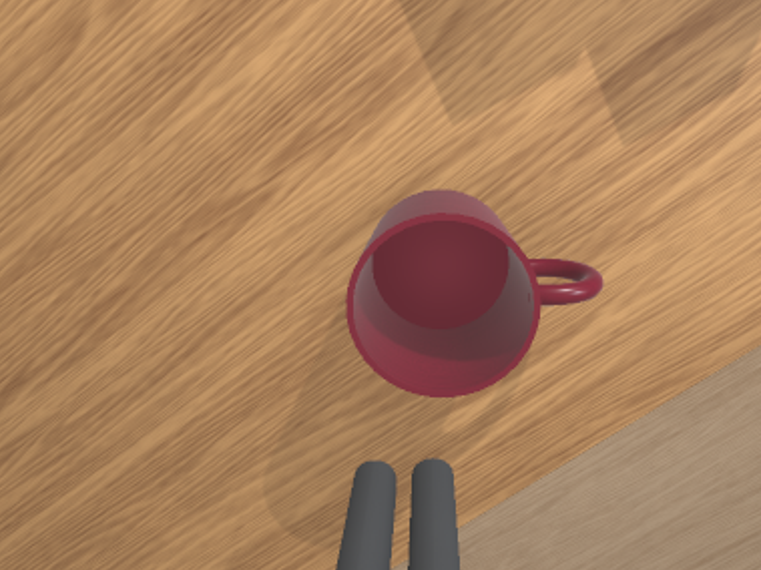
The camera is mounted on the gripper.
Operator: Which way is the mug located at (452, 296) from the fingertips, left or right, and how far? [centimeters] Reply in plain English.
Robot: Roughly 2.1 cm right.
Operator: Relative to where the hand is now, is the spot at pixel (35, 346) left or right? Reply in plain English.
Robot: Confirmed: left.
Operator: How far apart sideways are the gripper tips and the spot at pixel (125, 41), and in what direction? [centimeters] Reply in plain English.
Robot: Should be 14.2 cm left.
